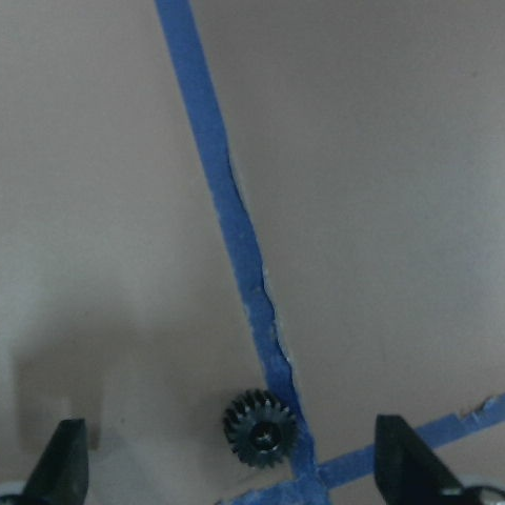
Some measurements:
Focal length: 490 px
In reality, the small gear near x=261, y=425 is 22 millimeters wide.
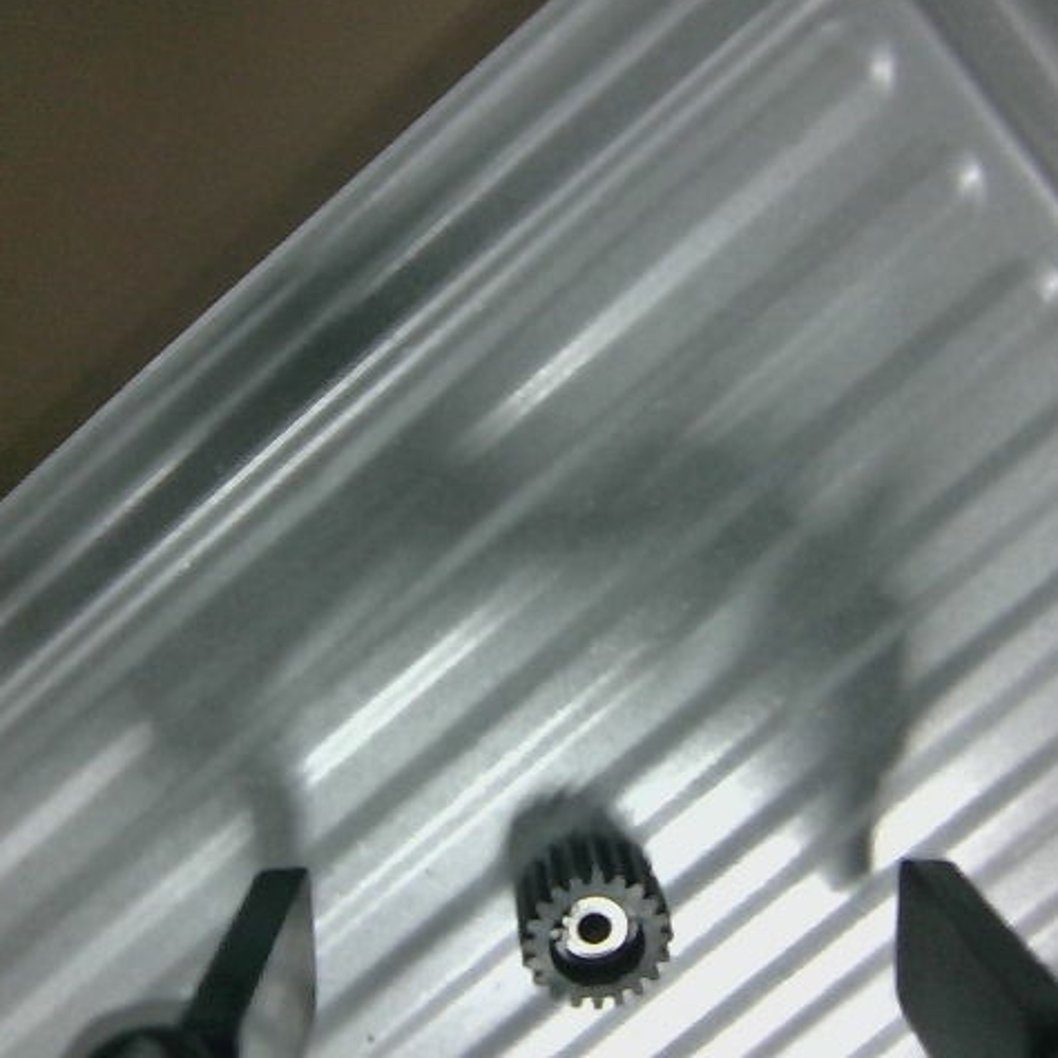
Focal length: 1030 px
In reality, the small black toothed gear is 21 millimeters wide.
